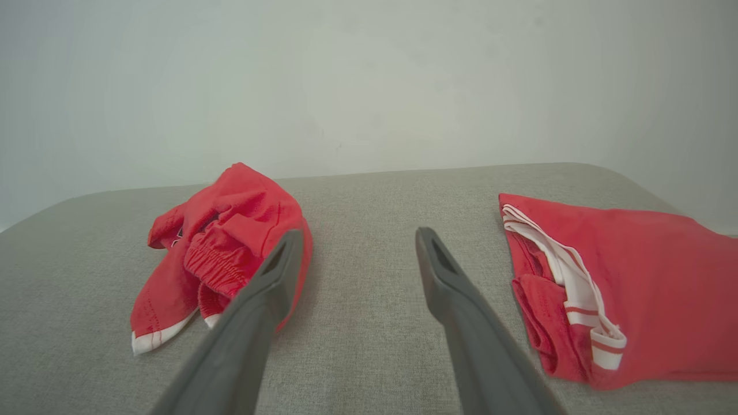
3D dist the spot at pixel x=376, y=114 to the spot at pixel x=77, y=132 (inches) = 27.9
nearer of the spot at pixel x=617, y=226 and the spot at pixel x=77, y=132 = spot at pixel x=617, y=226
dist the spot at pixel x=617, y=226 to the spot at pixel x=438, y=160 (inches) = 15.8
measured distance the spot at pixel x=538, y=293 to the spot at pixel x=603, y=295 (inches) = 1.6
depth to the spot at pixel x=538, y=293 (inches) = 8.2
viewer distance to the spot at pixel x=603, y=295 (inches) = 7.6
depth at the spot at pixel x=376, y=114 (inches) = 22.3
